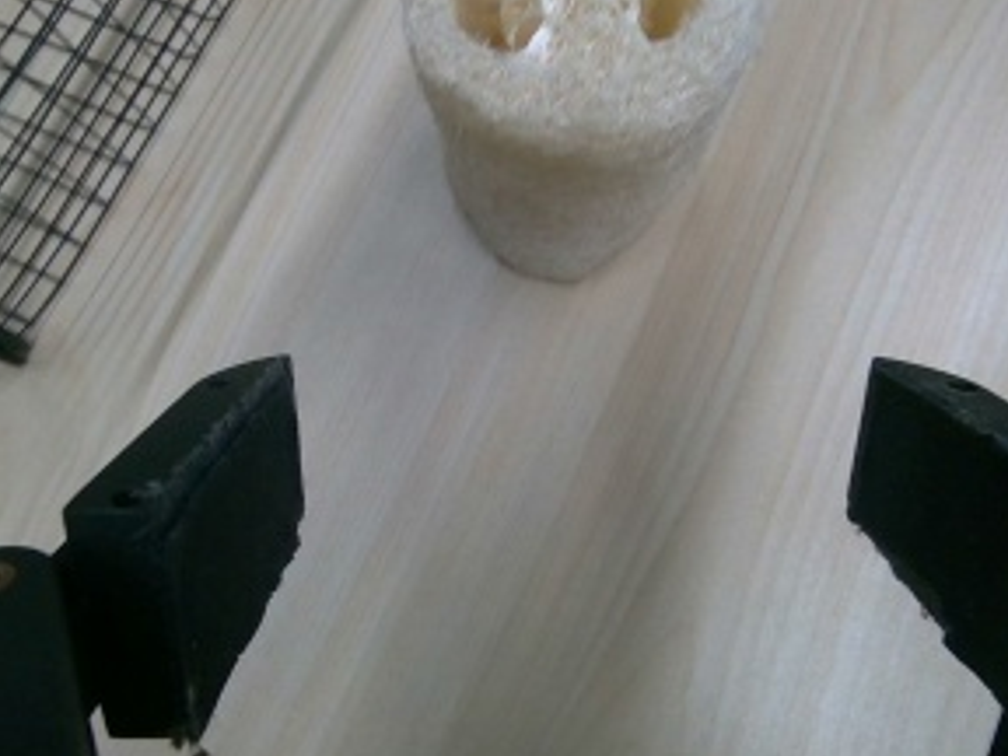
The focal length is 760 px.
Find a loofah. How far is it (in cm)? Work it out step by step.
Location: (575, 75)
Edges: (432, 108), (722, 108)
Size in the image = 722 − 432 = 290 px
Physical size ≈ 5.2 cm
Distance from the camera = focal length × physical size ÷ size in the image = 760 × 5.2 ÷ 290 = 13.6 cm
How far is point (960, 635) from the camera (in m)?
0.08
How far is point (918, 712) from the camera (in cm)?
16.7
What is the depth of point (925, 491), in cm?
8.5
